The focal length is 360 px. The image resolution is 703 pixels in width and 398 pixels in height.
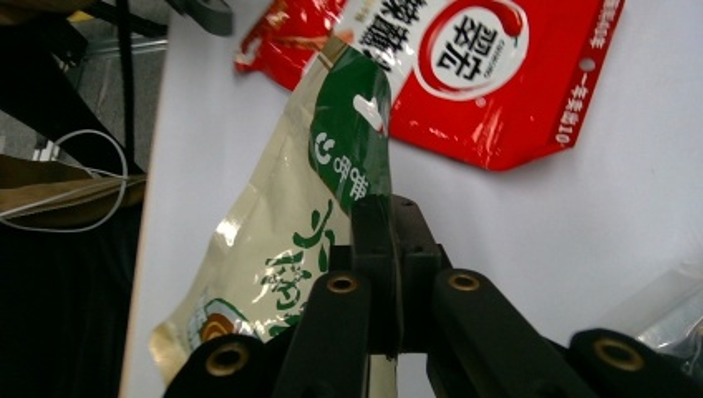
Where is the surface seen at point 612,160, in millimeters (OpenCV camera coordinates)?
(141, -21, 193)

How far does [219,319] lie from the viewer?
0.179m

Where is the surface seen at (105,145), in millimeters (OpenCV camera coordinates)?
(-247, -54, 359)

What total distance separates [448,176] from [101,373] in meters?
0.292

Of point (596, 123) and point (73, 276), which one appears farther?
point (73, 276)

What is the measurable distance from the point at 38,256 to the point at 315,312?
1.033ft

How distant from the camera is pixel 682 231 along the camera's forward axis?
0.176m

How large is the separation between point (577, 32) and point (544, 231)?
0.122 m

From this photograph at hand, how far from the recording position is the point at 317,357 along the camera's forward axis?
0.172ft

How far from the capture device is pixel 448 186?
199 millimetres

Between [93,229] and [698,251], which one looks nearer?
[698,251]

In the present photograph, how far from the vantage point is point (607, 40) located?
203 mm

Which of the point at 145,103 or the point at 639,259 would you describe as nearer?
the point at 639,259

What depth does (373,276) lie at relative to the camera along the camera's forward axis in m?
0.077

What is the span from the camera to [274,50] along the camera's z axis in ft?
0.747

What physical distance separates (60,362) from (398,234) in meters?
0.297

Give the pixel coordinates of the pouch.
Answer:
(274, 256)

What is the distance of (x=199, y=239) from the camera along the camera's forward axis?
20.7 centimetres
